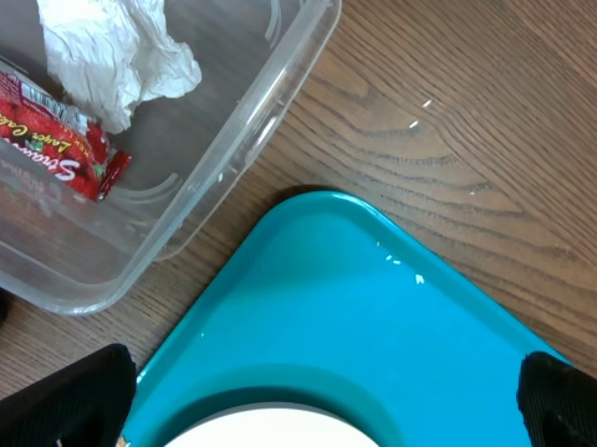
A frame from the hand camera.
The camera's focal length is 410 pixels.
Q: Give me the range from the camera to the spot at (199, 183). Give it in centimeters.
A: Estimated at 13.8 cm.
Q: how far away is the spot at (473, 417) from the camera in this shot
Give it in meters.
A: 0.278 m from the camera.
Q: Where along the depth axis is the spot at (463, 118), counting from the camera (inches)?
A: The depth is 9.6 in.
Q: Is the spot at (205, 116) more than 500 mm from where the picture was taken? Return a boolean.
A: False
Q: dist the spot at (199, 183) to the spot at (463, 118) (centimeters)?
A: Straight line: 18.0 cm.
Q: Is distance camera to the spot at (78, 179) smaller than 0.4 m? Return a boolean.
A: True
